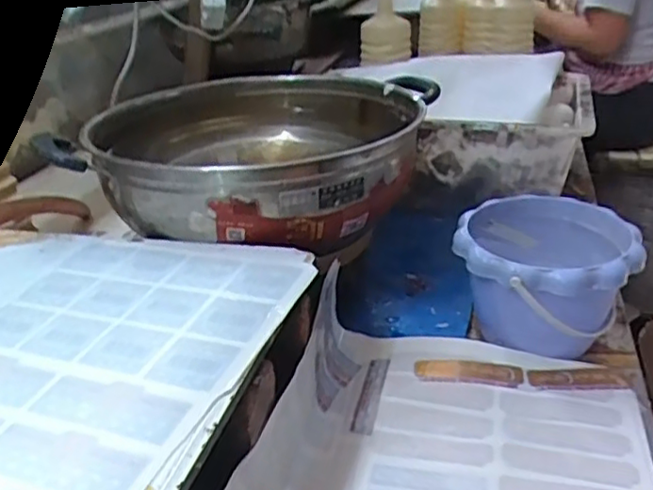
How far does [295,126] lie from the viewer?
0.750m

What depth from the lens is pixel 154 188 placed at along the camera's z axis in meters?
0.512

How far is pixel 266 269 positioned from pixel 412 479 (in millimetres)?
188

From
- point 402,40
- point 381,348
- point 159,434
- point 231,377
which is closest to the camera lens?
point 159,434

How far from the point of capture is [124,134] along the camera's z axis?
2.366 ft

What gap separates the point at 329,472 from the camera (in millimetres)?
473

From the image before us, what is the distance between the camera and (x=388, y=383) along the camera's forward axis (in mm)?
546

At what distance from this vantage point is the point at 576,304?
50.7 centimetres

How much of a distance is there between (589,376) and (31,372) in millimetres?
438

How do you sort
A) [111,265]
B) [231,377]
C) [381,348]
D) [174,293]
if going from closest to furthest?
[231,377] → [174,293] → [111,265] → [381,348]

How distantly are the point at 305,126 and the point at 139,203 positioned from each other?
0.272 m

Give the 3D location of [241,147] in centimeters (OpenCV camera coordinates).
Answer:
(-9.7, -11.2, 73.4)

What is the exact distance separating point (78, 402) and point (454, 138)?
1.751 ft

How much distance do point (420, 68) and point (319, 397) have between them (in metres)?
0.778

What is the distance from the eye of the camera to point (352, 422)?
0.520 meters

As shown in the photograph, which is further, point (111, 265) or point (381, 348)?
point (381, 348)

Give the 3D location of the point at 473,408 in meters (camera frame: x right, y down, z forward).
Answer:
(0.120, 0.134, 0.524)

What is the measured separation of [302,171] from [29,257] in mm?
245

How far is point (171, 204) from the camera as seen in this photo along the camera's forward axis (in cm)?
51.4

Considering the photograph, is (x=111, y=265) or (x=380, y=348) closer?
(x=111, y=265)

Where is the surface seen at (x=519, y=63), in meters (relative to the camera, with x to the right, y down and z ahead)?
(0.312, -0.293, 1.033)

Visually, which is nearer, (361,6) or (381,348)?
(381,348)

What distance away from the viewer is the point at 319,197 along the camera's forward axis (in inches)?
20.11
